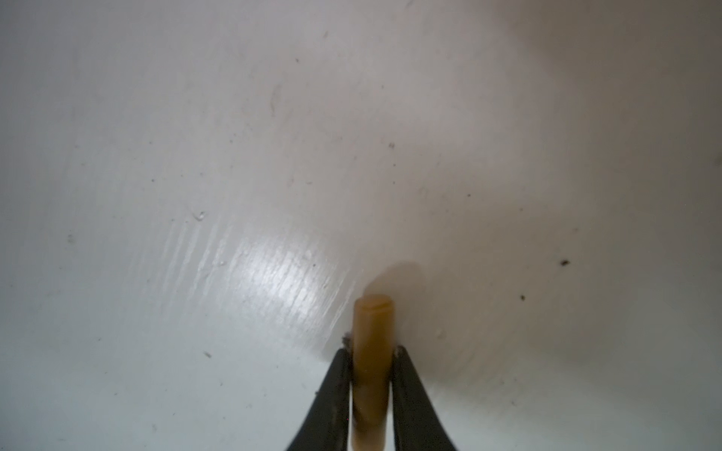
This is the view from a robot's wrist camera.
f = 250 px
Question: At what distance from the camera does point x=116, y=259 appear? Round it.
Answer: 0.09 m

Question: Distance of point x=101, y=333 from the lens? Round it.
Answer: 0.10 m

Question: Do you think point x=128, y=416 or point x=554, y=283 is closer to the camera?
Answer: point x=554, y=283

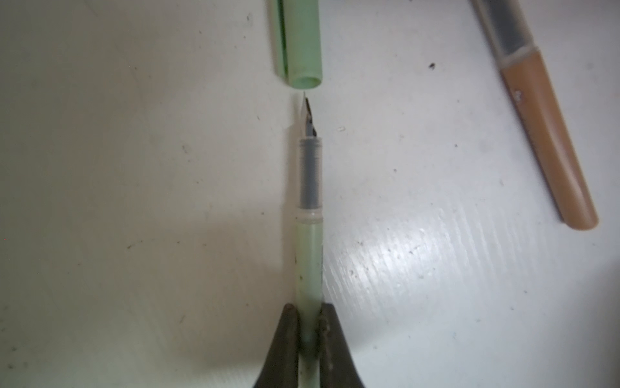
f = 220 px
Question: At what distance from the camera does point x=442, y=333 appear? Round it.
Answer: 0.10 m

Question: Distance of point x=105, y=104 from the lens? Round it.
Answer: 0.08 m

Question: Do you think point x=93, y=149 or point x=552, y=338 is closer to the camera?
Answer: point x=93, y=149

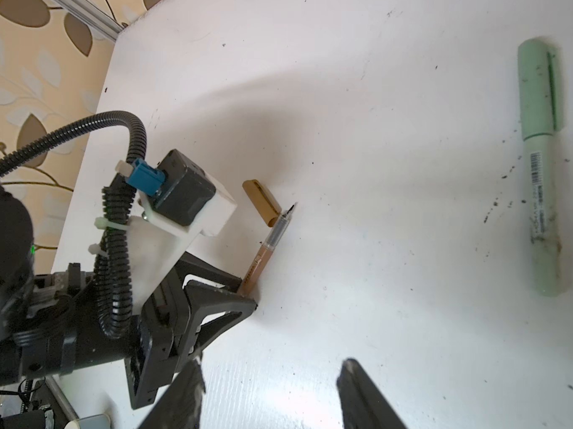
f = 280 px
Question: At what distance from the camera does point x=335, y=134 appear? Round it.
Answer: 0.25 m

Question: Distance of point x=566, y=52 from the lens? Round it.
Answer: 0.17 m

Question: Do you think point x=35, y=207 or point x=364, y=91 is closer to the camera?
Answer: point x=364, y=91

